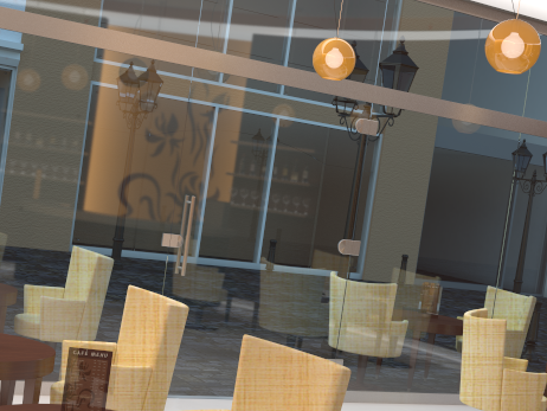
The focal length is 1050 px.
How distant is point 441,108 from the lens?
899 centimetres

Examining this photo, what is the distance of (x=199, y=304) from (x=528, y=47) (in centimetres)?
346

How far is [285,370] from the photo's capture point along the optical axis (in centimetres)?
466

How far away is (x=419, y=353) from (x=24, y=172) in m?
3.83

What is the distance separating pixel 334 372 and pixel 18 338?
2.29 metres

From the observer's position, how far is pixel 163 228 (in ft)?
25.7

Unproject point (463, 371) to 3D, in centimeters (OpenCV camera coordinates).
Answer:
(138, 120, 756)

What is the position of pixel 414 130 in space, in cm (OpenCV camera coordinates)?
(119, -63, 889)

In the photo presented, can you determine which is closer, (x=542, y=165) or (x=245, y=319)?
(x=245, y=319)

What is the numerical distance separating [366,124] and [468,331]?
79.9 inches

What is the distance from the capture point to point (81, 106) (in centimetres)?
744

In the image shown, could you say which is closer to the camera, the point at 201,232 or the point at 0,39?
the point at 0,39

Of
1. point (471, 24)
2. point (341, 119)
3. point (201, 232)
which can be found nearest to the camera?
point (201, 232)

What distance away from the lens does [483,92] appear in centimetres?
922

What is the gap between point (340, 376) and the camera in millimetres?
4156

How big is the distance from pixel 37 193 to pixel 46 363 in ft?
7.41

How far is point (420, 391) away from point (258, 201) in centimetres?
238

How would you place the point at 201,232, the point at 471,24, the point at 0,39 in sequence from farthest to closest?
1. the point at 471,24
2. the point at 201,232
3. the point at 0,39

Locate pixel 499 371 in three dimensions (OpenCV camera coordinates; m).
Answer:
(1.57, 1.16, 7.27)

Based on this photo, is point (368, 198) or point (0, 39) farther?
point (368, 198)

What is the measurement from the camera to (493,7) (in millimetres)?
9128

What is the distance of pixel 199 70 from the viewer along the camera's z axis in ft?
25.8

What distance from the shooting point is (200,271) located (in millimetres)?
8004
